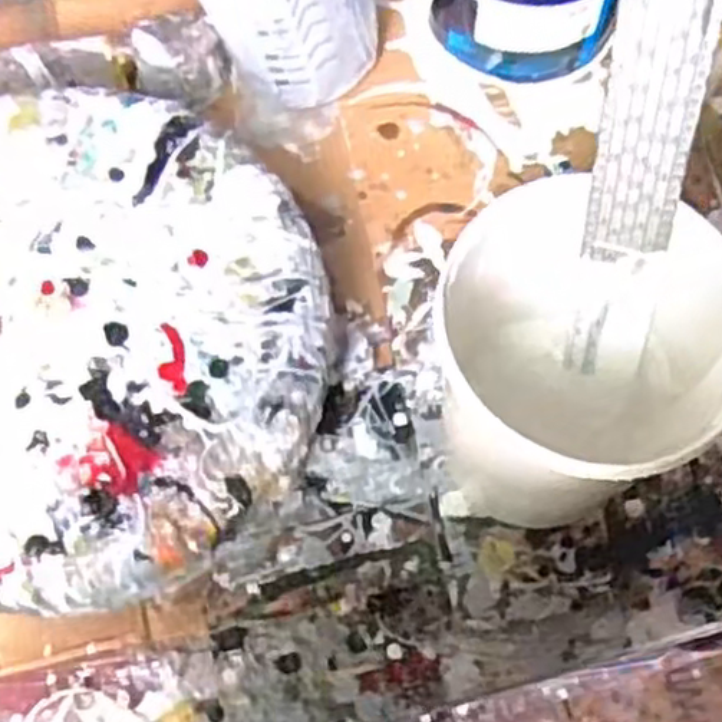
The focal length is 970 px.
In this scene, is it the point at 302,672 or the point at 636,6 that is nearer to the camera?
the point at 636,6

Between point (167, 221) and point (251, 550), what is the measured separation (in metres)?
0.14

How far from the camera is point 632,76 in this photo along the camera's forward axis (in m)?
0.32

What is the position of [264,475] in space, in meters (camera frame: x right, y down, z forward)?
(-0.037, 0.045, 0.380)

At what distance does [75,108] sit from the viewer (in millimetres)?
438

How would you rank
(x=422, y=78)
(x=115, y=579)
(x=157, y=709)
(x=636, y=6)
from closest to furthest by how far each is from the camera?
(x=636, y=6) → (x=115, y=579) → (x=157, y=709) → (x=422, y=78)

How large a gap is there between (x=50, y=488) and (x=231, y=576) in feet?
0.30

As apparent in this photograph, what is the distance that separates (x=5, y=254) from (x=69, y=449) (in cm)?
9.1

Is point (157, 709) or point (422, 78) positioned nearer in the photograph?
point (157, 709)

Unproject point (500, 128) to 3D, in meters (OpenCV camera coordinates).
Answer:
(0.073, -0.120, 0.510)

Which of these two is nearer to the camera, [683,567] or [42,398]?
[42,398]

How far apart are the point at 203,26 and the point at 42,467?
0.24 meters

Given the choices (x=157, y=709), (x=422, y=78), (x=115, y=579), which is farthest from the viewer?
(x=422, y=78)

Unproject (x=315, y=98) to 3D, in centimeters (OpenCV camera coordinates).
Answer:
(-2.3, -13.2, 50.3)

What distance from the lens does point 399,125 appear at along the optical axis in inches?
20.14

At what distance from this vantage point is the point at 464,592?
415 mm

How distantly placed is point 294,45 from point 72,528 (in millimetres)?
244

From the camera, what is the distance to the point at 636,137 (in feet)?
1.10

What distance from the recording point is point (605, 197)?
0.36 meters

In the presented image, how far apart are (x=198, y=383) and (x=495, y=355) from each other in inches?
5.21

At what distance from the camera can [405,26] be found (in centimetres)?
53.3

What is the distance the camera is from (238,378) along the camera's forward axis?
0.39 metres

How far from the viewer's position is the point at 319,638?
0.42 metres
